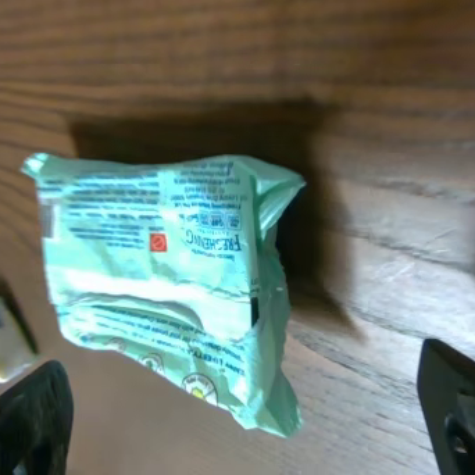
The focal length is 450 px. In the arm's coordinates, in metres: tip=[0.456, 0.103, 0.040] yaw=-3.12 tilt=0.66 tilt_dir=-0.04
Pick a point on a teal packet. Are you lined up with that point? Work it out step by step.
Teal packet: pixel (165, 272)
Going straight down, the gripper lands at: (337, 290)
Offset right in the image: about -0.038 m
Offset up in the image: about 0.007 m
Image right, in the arm's axes = (cos(yaw), sin(yaw)) = (cos(-3.12), sin(-3.12)) = (-1.000, -0.022)
Image up, in the arm's axes = (-sin(yaw), cos(yaw)) = (0.022, -1.000)
Move = offset right * image right + offset up * image up = -0.038 * (-1.000, -0.022) + 0.007 * (0.022, -1.000) = (0.038, -0.006) m
New position = tip + move = (0.456, 0.103) + (0.038, -0.006) = (0.494, 0.097) m
Distance to move = sqrt(0.038^2 + (-0.006)^2) = 0.038 m
Lined up (within 0.02 m)? 0.038 >= 0.02, so no
